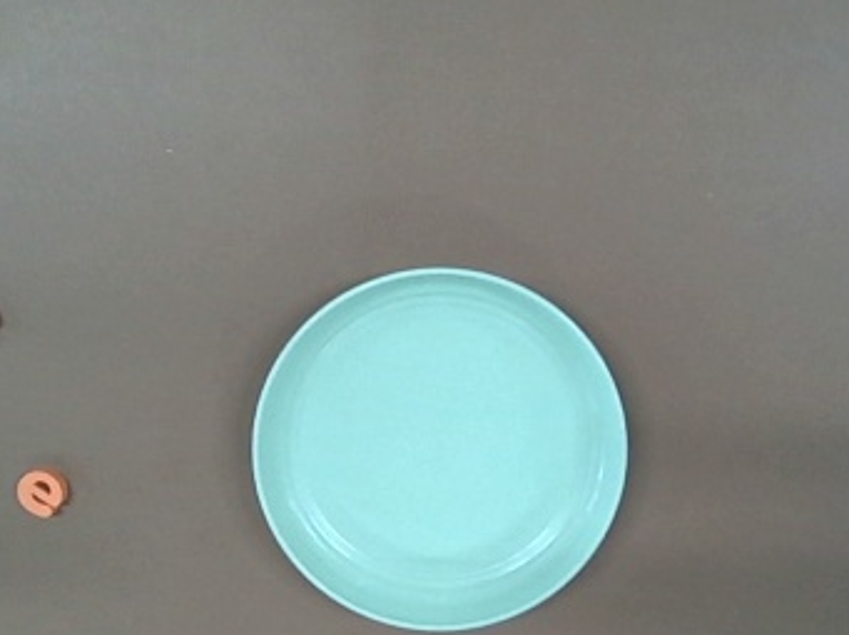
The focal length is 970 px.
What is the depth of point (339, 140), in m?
0.500
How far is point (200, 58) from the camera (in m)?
0.493
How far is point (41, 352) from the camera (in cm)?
52.9
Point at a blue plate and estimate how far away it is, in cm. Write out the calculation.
Pixel: (439, 424)
Endpoints: (255, 449), (626, 449)
Span in pixels = 626 - 255 = 371 px
Physical span ≈ 19.7 cm
Depth = focal length · physical span / span in pixels = 970 · 19.7 / 371 = 51.5 cm
